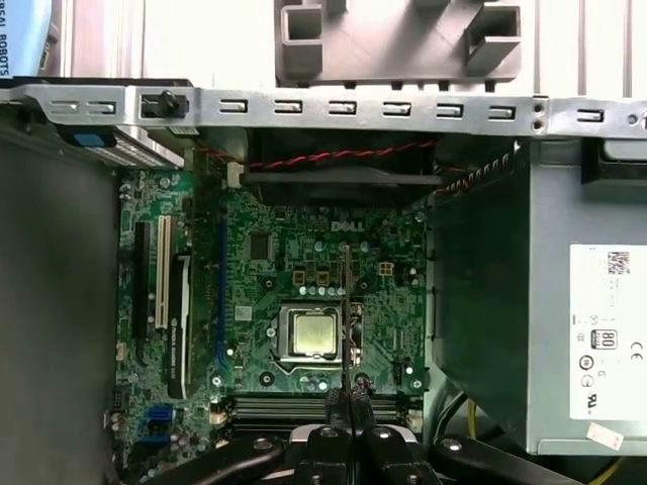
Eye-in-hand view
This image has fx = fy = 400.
Prompt: What distance separates the spot at <471, 299> from the camera? Round it. Answer in a sentence.
Response: In this image, the depth of the spot at <471, 299> is roughly 25 cm.

Prompt: What distance separates the spot at <212, 130> from the camera? Round it. Answer in a sentence.
Response: In this image, the depth of the spot at <212, 130> is roughly 17 cm.

Prompt: What distance separates the spot at <269, 108> from the camera? Round it. Answer in a sentence.
Response: In this image, the depth of the spot at <269, 108> is roughly 16 cm.

